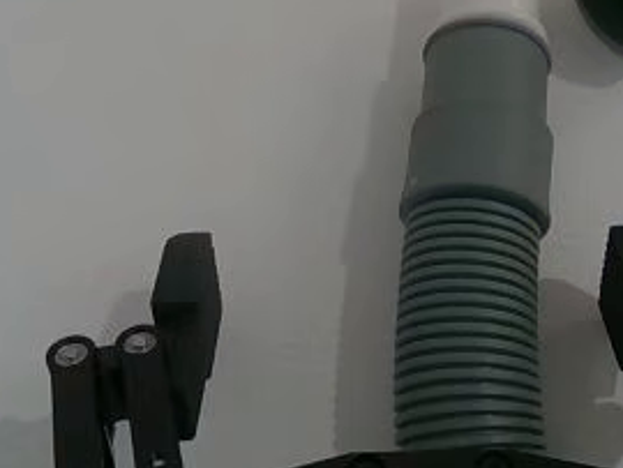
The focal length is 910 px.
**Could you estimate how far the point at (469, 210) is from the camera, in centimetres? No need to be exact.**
13cm, roughly.

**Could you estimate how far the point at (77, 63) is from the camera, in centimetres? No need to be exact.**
17cm, roughly.

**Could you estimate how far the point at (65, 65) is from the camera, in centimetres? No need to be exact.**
17cm, roughly.

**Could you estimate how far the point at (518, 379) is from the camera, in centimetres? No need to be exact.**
14cm, roughly.

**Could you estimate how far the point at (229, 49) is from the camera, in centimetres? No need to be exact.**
17cm, roughly.

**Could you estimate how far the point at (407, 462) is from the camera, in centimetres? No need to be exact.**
10cm, roughly.

